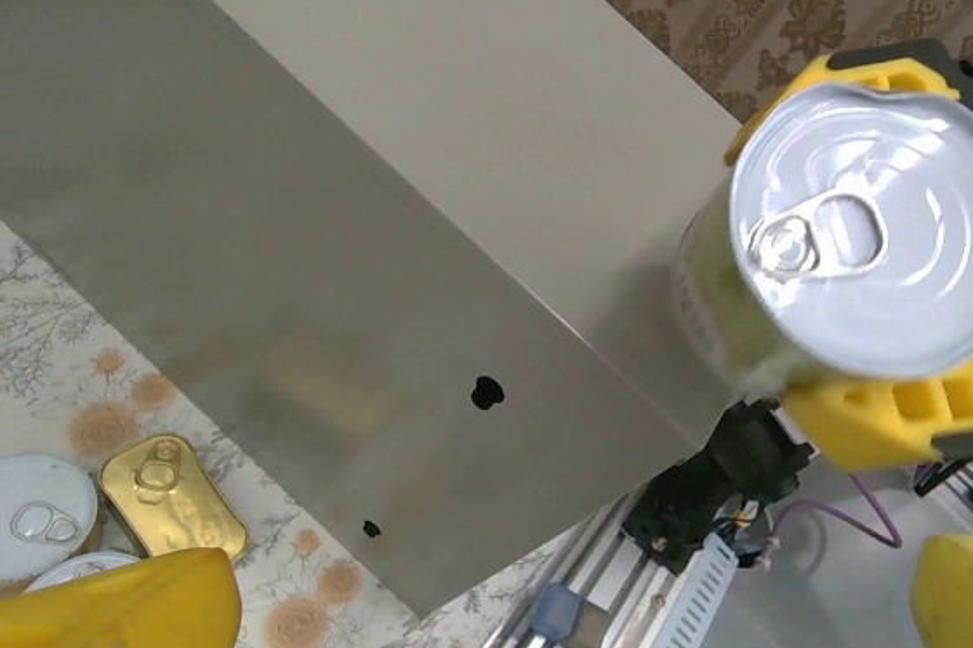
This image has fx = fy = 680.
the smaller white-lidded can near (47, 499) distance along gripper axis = 9.4 in
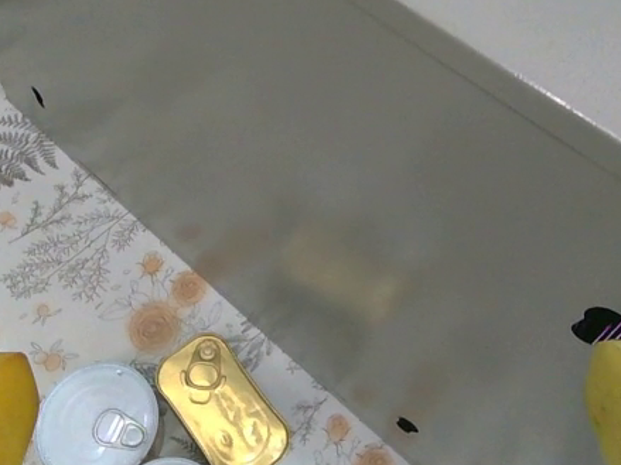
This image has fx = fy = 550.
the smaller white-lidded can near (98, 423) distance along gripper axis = 6.7 in
